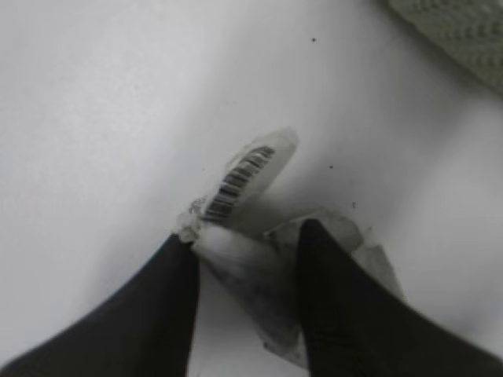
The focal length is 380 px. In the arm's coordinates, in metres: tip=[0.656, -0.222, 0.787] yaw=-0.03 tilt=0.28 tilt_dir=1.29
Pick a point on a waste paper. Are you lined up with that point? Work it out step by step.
Waste paper: pixel (251, 177)
Where the gripper would land: (249, 254)
Offset right in the picture ≈ 0.000 m
Offset up in the picture ≈ 0.026 m
Picture right, in the arm's axes = (cos(yaw), sin(yaw)) = (cos(-0.03), sin(-0.03)) = (1.000, -0.030)
Picture up, in the arm's axes = (-sin(yaw), cos(yaw)) = (0.030, 1.000)
Move = offset right × picture right + offset up × picture up = 0.000 × (1.000, -0.030) + 0.026 × (0.030, 1.000) = (0.001, 0.026) m
New position = tip + move = (0.656, -0.222) + (0.001, 0.026) = (0.657, -0.196) m
Length of the move = √(0.001² + 0.026²) = 0.026 m
Lined up (within 0.02 m)? 0.026 ≥ 0.02, so no
